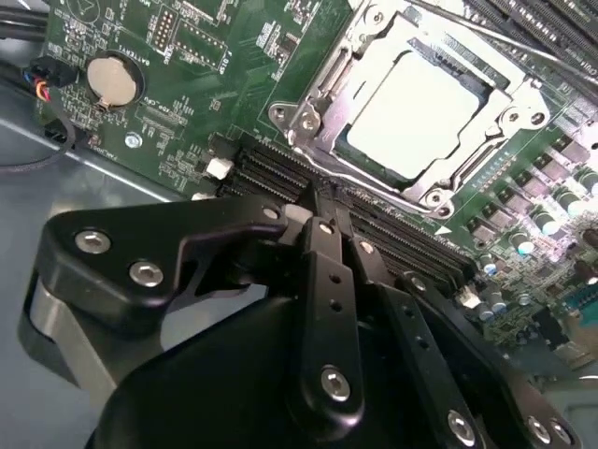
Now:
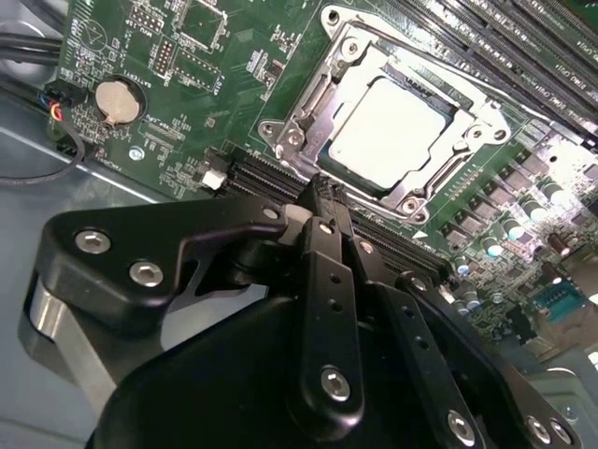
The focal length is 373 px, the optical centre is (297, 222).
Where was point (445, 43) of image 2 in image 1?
[482, 12]
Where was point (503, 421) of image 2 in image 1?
on the gripper
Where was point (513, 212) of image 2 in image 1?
[546, 206]
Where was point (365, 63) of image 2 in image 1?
[391, 35]
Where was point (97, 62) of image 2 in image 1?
[89, 36]
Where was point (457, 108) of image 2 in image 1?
[492, 87]
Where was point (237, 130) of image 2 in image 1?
[245, 114]
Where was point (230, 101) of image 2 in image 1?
[237, 81]
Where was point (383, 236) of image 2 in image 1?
[403, 232]
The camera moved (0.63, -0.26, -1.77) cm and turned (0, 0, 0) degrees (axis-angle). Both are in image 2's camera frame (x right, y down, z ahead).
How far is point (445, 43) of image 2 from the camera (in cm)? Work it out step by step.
Match in image 1: (482, 12)
Lens distortion: small
Corrected for the turn = (482, 12) rotated by (0, 0, 0) degrees = (482, 12)
Shift in x = 482 − 445 = 37 px
Pixels from centre = 482 − 297 = 185 px
Depth = (focal length × move right − pixels from centre × move ahead) ÷ shift = (373 × 0.63 − 185 × (-1.77)) ÷ 37 = (234.99 − (-327.45)) ÷ 37 = 562.44 ÷ 37 = 15.2 cm
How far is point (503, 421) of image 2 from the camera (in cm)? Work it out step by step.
Match in image 1: it moves with the camera, so can't triangulate
Depth ≈ 8.1 cm
